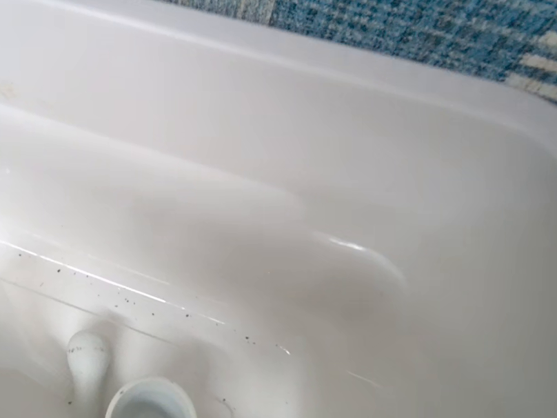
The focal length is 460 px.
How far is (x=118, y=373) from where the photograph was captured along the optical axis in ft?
0.811

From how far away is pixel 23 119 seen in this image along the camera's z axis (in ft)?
0.577

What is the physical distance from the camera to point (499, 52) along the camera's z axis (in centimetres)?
32.6

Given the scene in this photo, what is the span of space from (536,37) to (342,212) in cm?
18.6

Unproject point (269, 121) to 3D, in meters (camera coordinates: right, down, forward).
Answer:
(-0.005, -0.026, 0.161)

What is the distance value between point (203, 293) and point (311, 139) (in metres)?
0.136

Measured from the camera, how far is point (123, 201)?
20.9 cm

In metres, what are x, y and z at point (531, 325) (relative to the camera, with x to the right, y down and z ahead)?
(0.064, 0.031, 0.153)

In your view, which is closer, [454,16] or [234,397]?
[234,397]

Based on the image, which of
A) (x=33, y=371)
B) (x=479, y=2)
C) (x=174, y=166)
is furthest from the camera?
(x=479, y=2)

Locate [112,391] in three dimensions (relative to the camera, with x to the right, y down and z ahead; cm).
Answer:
(-9.1, 9.6, 24.2)

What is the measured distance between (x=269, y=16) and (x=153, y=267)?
0.177m

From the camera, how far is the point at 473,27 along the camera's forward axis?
0.317 meters

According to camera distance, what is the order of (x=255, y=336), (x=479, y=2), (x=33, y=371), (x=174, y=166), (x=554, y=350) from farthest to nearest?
(x=479, y=2) > (x=255, y=336) > (x=33, y=371) > (x=174, y=166) > (x=554, y=350)

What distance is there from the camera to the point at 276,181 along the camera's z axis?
18.2 centimetres

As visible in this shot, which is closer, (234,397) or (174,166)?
(174,166)

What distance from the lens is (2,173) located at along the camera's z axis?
207 mm

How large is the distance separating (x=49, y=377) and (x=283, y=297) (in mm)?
137

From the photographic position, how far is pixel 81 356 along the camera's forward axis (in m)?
0.234

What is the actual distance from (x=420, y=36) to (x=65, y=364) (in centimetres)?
27.7

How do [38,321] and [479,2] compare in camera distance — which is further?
[479,2]

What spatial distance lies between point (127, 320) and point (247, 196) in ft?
0.400

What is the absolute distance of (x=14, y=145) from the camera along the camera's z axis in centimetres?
18.9
